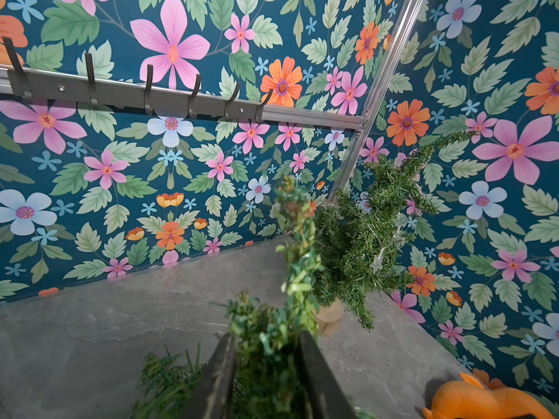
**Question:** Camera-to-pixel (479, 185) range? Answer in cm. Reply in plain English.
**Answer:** About 60 centimetres from the camera.

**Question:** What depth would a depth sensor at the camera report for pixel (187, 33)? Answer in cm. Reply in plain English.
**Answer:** The camera is 40 centimetres from pixel (187, 33).

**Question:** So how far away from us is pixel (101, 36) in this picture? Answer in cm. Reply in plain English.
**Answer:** It's roughly 35 centimetres from the lens.

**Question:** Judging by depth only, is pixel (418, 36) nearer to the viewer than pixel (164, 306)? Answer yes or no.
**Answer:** no

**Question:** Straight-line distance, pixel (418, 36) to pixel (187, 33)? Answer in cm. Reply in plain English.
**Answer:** Approximately 62 centimetres.

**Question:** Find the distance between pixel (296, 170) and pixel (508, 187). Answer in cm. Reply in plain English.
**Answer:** They're about 51 centimetres apart.

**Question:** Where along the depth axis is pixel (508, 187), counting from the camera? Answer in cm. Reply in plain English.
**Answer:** That's 56 centimetres.

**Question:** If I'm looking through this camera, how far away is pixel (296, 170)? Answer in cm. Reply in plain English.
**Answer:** 74 centimetres or so.

